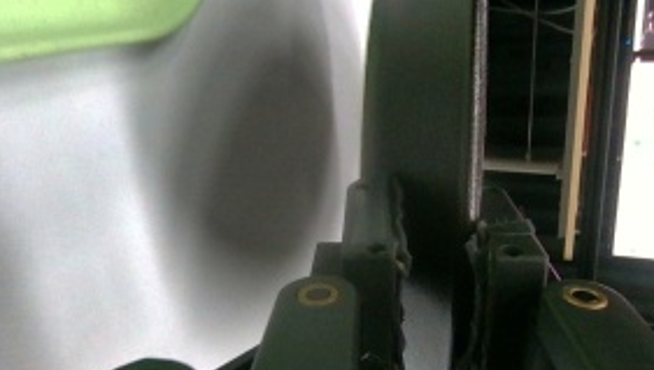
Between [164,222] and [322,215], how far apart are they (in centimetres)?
11.6

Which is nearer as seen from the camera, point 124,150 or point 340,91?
point 124,150

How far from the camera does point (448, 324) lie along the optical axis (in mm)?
87

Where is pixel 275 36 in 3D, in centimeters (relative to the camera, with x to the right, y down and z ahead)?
(-2.2, -6.6, 22.9)

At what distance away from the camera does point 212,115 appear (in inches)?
7.79

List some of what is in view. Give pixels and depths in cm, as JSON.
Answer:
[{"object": "plate", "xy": [427, 126], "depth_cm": 9.6}]

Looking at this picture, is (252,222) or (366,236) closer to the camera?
(366,236)

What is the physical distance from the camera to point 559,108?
5.627 ft

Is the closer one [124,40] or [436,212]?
[436,212]

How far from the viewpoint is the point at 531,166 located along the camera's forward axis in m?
1.638

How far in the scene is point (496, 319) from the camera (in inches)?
3.07

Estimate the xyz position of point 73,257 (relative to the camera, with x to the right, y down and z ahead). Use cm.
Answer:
(-7.2, 2.1, 15.1)

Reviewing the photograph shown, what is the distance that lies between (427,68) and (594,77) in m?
1.313

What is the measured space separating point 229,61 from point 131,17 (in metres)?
0.052

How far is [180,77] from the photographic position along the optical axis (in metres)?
0.181

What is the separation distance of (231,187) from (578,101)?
1.202 meters

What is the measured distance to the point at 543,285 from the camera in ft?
0.246

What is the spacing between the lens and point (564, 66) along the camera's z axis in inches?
66.12
